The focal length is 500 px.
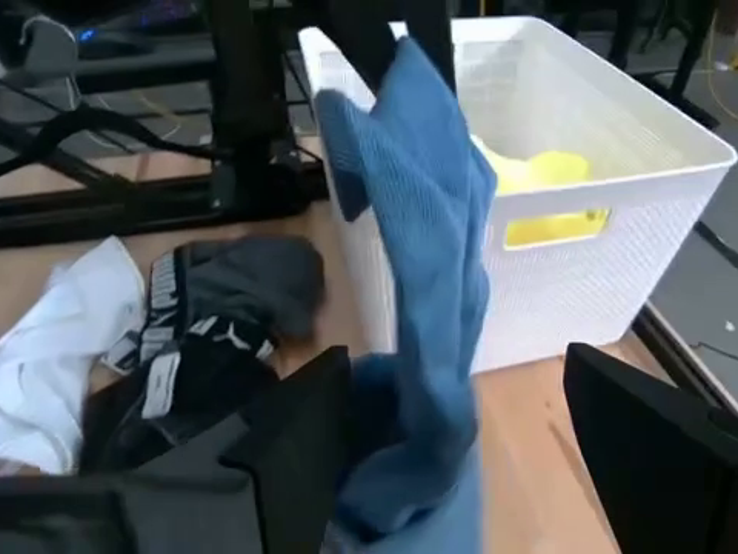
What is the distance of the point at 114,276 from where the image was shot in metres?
0.55

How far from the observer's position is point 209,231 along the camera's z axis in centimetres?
66.8

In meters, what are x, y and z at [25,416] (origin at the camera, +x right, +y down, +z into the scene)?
(-0.277, 0.113, 0.429)

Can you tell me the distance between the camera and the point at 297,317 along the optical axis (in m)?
0.50

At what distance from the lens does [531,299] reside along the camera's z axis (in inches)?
15.80

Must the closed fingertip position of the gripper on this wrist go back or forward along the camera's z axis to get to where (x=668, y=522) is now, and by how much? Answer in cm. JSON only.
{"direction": "back", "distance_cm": 4.1}

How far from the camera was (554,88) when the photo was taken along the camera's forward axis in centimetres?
56.9

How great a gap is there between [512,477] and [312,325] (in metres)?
0.24

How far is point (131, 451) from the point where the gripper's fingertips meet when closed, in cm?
35.3

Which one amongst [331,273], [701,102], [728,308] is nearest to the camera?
[331,273]

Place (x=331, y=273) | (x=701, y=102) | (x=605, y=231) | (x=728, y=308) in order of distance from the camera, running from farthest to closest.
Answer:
(x=701, y=102) → (x=728, y=308) → (x=331, y=273) → (x=605, y=231)

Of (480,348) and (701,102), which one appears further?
(701,102)

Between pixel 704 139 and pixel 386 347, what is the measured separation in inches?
12.03

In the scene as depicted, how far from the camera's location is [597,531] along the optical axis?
0.36 m

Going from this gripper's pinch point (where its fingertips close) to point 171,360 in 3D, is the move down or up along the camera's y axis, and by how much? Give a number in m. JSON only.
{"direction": "down", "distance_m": 0.052}

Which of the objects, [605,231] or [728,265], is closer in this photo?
[605,231]

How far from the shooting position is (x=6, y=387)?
445 millimetres

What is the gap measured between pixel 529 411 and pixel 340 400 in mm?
394

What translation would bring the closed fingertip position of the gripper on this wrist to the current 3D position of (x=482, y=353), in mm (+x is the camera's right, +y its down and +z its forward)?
(83, 51, 341)

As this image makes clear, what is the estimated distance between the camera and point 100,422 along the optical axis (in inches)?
17.02

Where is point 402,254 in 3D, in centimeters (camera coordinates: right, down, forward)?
(0.6, -0.4, 9.5)

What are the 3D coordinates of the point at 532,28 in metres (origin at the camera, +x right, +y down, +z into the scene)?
(0.205, -0.311, 0.604)

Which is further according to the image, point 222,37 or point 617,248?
point 222,37

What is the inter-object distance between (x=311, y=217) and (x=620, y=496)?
2.049 ft

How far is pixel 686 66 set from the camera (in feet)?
9.77

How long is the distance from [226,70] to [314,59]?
0.387 ft

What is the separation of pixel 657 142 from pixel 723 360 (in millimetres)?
1436
